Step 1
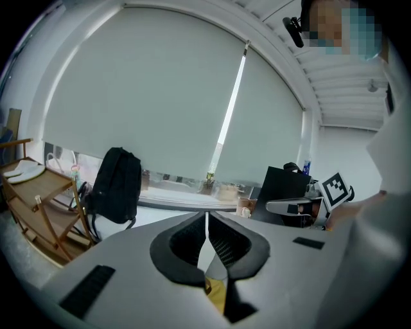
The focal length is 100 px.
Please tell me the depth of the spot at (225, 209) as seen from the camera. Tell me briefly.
109.4 cm, roughly.

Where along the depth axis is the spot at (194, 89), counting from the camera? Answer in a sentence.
That's 64.5 cm.

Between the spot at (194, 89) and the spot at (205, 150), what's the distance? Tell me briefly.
Somewhere around 50.3 cm.

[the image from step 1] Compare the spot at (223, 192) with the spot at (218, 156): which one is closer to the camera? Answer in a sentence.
The spot at (218, 156) is closer.

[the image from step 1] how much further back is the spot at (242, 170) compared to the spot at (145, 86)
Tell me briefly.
Roughly 44.1 cm.

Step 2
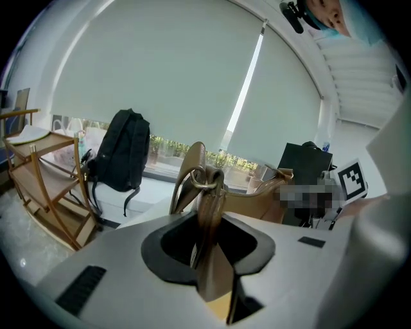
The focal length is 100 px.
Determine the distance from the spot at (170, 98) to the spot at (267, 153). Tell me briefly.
About 100.4 cm.

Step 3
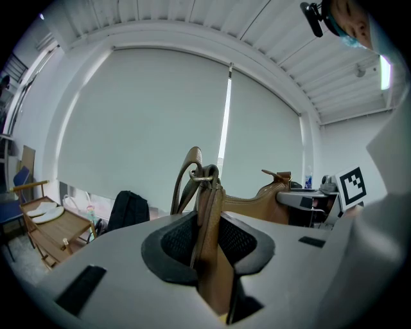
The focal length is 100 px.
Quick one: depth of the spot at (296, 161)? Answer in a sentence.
It's roughly 133.3 cm from the lens.

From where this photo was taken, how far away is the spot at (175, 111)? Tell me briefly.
76.6 cm.

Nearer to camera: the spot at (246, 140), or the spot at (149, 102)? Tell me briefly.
The spot at (149, 102), by the look of it.

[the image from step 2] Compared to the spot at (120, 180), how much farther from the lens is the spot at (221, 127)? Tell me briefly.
26.4 cm farther.

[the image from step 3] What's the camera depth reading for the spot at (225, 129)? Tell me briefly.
Approximately 90.7 cm.

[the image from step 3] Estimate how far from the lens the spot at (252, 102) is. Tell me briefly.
About 104.1 cm from the camera.

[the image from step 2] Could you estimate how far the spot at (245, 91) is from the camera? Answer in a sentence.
The depth is 65.4 cm.

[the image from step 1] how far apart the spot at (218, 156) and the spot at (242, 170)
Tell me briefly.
Roughly 31.0 cm in a straight line.

